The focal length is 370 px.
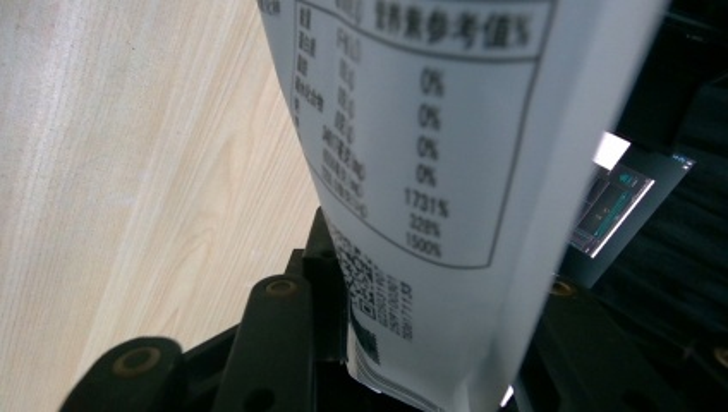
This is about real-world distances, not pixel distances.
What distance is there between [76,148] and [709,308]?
2102 millimetres

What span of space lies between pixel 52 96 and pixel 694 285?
6.708ft

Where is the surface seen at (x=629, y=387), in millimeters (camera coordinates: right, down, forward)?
(37, 26, 52)

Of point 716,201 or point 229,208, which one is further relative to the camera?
point 716,201

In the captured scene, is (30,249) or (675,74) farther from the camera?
(675,74)

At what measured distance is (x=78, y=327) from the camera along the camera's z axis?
0.235 metres

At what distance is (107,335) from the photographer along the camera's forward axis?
26.0cm

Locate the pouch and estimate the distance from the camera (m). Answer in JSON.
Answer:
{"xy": [447, 129], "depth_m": 0.046}

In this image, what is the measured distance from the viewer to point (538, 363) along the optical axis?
6.3cm

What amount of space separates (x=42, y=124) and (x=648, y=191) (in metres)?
1.537

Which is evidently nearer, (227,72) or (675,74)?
(227,72)

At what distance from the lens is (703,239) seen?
1.451 meters

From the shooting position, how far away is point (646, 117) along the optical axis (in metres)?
1.247

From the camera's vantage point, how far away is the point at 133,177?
209mm

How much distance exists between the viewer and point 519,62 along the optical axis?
3.9 centimetres

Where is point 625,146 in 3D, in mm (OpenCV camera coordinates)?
(904, -202, 1276)

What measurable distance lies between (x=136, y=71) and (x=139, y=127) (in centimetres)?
3.0

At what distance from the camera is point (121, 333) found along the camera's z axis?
271 mm
